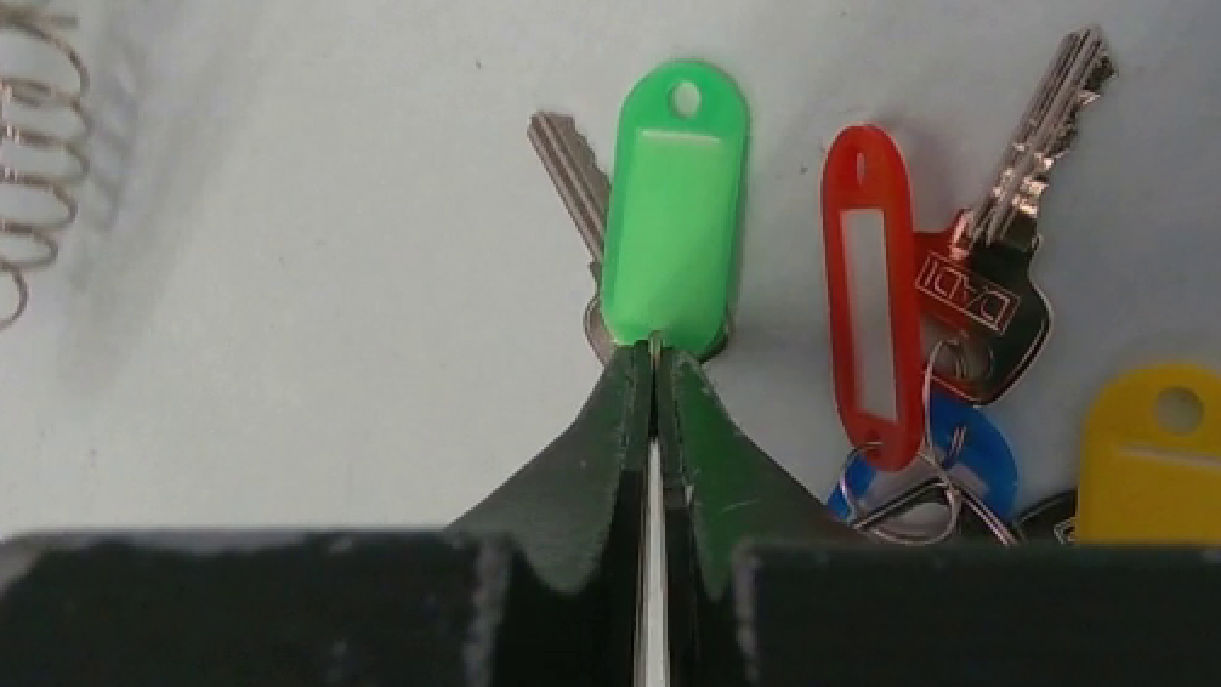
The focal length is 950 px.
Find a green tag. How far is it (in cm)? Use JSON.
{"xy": [683, 137], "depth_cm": 15.2}
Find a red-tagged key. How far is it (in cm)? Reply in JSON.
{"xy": [865, 185], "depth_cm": 13.3}
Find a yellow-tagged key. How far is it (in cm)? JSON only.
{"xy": [1178, 445], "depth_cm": 12.2}
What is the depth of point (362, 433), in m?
0.198
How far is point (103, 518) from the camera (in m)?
0.247
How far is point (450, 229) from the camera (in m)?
0.182
